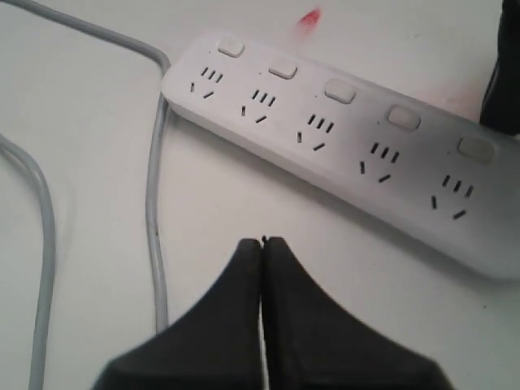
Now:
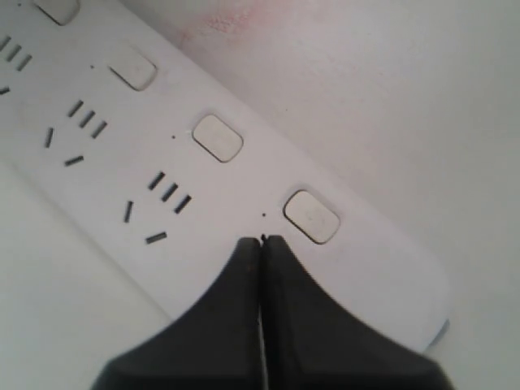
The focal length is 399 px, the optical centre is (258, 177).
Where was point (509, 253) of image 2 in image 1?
out of view
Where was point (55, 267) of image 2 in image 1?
[238, 235]
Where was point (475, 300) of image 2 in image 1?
[517, 327]
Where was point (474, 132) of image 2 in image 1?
out of view
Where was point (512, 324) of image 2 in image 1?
out of view
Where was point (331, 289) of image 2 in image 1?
[425, 288]
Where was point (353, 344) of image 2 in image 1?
on the gripper
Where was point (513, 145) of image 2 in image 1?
out of view
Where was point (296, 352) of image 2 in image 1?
on the gripper
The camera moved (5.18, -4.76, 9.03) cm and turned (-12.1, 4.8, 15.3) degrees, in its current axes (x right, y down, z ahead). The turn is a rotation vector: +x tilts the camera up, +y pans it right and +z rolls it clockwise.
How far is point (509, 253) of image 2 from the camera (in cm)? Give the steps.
Match in image 1: out of view, so can't triangulate
Depth ≈ 14.5 cm
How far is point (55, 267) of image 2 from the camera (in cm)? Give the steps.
Match in image 1: (238, 235)
Lens distortion: small
Without the rotation = (238, 235) rotated by (12.1, -4.8, -15.3) degrees = (210, 159)
Parallax in x = 210 − 55 = 155 px
Pixels from centre = 210 − 258 = -48 px
Depth = (focal length × move right − pixels from centre × move ahead) / parallax = (399 × 5.18 − (-48) × 9.03) / 155 = (2066.82 − (-433.44)) / 155 = 2500.26 / 155 = 16.1 cm
